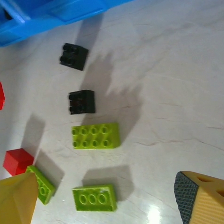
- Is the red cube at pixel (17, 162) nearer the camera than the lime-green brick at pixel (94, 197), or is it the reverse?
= lime-green brick
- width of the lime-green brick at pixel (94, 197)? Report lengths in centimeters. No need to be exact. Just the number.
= 3
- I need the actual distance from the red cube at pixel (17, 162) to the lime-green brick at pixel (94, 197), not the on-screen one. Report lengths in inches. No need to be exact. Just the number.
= 6
